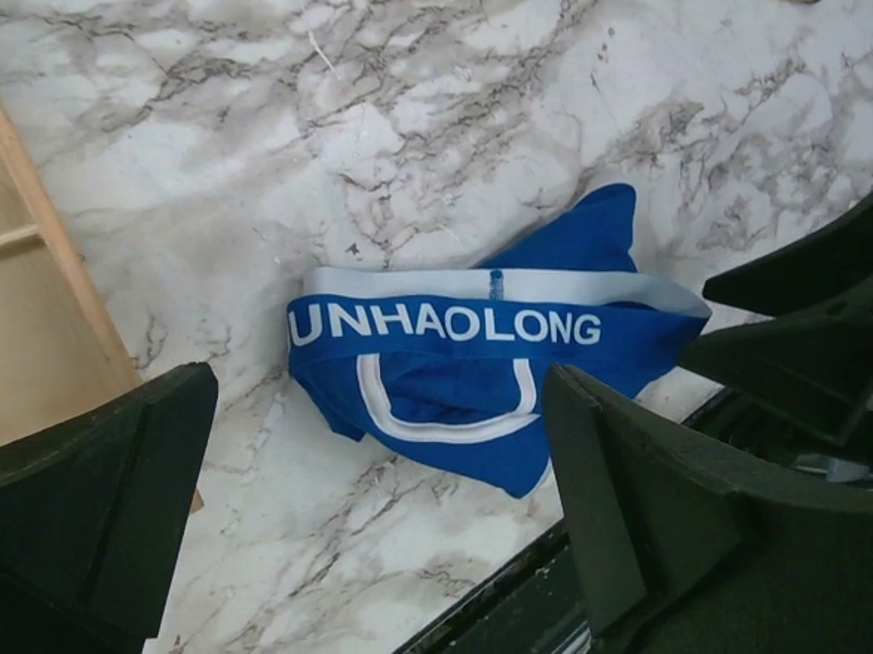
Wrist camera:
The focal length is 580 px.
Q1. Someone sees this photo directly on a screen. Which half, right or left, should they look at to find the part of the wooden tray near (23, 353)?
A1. Left.

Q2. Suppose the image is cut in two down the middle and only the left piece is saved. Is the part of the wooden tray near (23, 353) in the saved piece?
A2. Yes.

